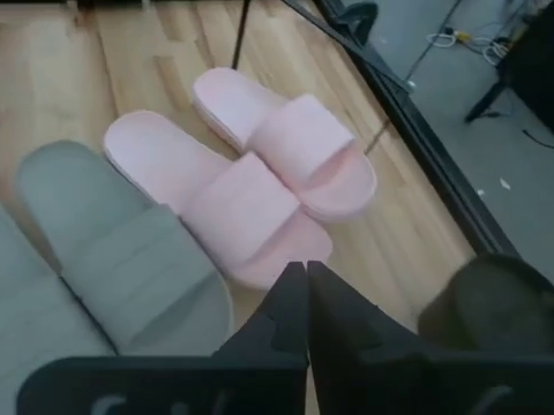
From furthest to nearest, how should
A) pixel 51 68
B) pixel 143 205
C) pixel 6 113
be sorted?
pixel 51 68 > pixel 6 113 > pixel 143 205

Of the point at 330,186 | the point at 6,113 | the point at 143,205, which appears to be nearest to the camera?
the point at 143,205

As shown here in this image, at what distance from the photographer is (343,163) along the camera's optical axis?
0.395 m

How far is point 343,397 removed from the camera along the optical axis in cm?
6.9

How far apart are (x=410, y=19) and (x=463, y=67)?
49.2cm

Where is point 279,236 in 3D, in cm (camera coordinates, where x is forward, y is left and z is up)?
(36.4, -0.3, -2.9)

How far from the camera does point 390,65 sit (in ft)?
7.005

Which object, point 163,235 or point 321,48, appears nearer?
point 163,235

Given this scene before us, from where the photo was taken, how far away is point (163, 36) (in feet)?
1.897

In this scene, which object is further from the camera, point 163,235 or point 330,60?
point 330,60

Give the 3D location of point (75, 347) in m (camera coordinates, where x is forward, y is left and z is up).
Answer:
(0.249, 0.137, -0.095)

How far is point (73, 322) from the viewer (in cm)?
25.4

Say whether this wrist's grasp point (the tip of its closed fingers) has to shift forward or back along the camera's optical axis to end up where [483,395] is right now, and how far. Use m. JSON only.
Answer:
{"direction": "back", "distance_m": 0.073}

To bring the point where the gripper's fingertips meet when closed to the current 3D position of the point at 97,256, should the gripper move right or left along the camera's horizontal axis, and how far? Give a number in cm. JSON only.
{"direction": "left", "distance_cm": 14.3}

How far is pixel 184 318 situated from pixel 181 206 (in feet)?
0.341

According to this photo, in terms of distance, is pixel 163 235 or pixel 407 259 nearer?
pixel 163 235

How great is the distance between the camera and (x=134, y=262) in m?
0.280

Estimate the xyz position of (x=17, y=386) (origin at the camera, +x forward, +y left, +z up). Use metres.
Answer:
(0.231, 0.164, -0.114)

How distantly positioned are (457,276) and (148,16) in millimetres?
580

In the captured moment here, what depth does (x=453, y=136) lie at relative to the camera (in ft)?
6.305

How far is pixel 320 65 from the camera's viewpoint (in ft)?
2.051

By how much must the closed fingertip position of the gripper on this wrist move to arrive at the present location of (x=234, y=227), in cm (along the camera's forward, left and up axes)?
(21.5, 4.6, 0.2)

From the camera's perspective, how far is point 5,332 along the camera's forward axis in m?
0.237

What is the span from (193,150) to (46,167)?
135mm

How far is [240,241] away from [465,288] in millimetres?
215

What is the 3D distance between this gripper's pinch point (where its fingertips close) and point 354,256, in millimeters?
352

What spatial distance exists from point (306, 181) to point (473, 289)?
0.619ft
